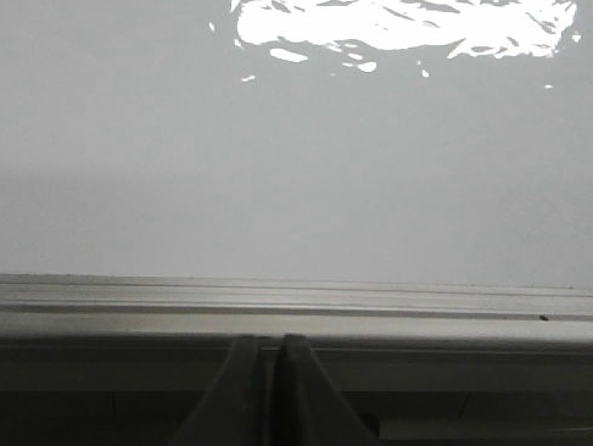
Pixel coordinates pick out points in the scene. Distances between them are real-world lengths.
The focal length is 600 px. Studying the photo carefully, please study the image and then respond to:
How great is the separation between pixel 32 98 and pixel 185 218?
6.2 cm

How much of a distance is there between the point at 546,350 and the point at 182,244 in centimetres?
12.1

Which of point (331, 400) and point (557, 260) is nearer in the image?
point (331, 400)

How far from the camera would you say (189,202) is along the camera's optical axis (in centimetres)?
19.1

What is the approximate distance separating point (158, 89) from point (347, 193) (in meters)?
0.070

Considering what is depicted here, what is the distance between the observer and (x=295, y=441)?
85 mm

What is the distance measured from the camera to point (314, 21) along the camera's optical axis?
0.203 meters

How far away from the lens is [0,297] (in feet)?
0.569

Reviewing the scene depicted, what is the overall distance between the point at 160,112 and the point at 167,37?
0.083ft

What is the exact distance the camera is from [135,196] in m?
0.190

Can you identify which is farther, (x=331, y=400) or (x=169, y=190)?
(x=169, y=190)

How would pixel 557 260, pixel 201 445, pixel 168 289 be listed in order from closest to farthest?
pixel 201 445 → pixel 168 289 → pixel 557 260

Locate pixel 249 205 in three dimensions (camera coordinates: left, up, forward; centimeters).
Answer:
(1.5, 0.6, 19.3)

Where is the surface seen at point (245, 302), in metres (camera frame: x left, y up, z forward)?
(0.016, -0.025, 0.185)

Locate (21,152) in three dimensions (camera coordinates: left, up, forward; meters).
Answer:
(0.086, 0.022, 0.186)

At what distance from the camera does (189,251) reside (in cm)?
19.0

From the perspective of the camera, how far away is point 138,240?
18.8 cm

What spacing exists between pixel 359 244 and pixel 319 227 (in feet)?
0.047

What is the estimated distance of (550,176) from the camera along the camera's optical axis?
8.28 inches

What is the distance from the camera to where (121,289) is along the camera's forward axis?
182 millimetres

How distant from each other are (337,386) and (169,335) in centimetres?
5.6

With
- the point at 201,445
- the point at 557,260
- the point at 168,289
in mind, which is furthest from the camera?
the point at 557,260
